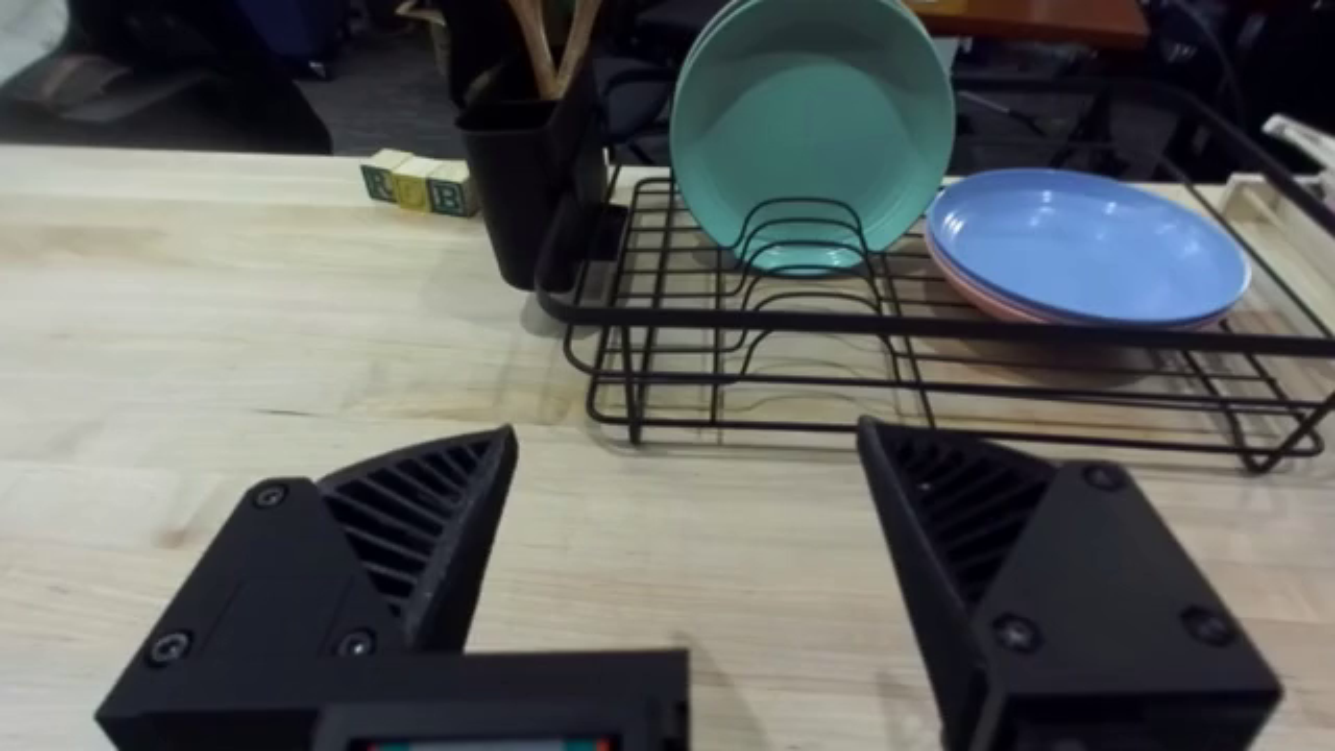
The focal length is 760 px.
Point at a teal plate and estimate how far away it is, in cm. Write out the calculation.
Pixel: (814, 111)
Opposite edges: (672, 137), (952, 137)
Size in the image = 952 − 672 = 280 px
Actual size ≈ 17.7 cm
Distance from the camera = focal length × actual size ÷ size in the image = 760 × 17.7 ÷ 280 = 48.0 cm
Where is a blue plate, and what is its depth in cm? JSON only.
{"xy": [1087, 249], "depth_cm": 48.8}
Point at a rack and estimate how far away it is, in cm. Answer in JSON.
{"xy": [716, 347], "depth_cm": 45.5}
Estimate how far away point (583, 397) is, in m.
0.426
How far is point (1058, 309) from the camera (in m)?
0.395
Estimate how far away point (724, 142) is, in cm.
49.5
